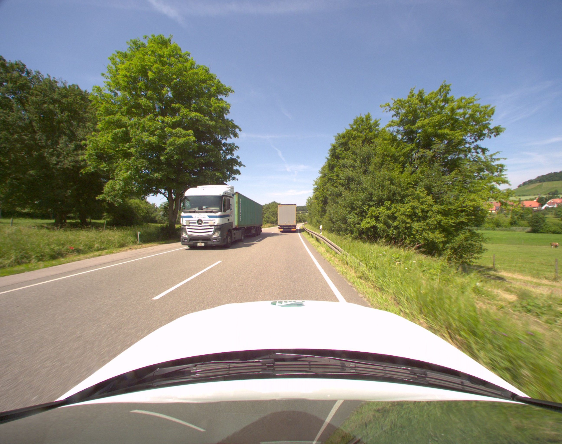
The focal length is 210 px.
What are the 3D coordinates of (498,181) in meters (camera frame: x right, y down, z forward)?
(11.34, -2.08, 11.17)

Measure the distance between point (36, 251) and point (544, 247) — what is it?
286 feet

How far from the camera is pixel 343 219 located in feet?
47.4

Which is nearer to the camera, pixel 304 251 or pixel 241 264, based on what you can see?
pixel 241 264

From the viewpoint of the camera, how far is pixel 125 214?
3650cm

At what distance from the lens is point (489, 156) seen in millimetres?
12206

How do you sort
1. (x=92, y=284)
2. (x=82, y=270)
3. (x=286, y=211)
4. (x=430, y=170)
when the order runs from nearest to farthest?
(x=92, y=284), (x=82, y=270), (x=430, y=170), (x=286, y=211)

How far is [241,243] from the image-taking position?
51.1 ft

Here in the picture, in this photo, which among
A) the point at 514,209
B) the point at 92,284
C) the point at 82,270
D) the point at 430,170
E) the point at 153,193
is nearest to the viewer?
the point at 92,284

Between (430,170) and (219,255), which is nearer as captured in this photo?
(219,255)

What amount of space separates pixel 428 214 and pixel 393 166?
4.61 m

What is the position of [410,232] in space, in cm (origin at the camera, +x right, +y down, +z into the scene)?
(642, 58, 1070)

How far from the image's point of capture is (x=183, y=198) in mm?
22463

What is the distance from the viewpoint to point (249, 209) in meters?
19.3

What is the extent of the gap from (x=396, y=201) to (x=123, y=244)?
19.3 meters

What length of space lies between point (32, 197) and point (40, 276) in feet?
62.7

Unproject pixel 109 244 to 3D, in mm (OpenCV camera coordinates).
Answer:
(-12668, 1703, 15179)

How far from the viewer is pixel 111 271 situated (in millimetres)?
6941

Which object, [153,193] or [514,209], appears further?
[153,193]

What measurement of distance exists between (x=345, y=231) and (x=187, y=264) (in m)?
10.1

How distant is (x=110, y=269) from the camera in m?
7.15

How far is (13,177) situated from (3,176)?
0.83m

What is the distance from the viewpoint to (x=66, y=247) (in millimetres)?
12498
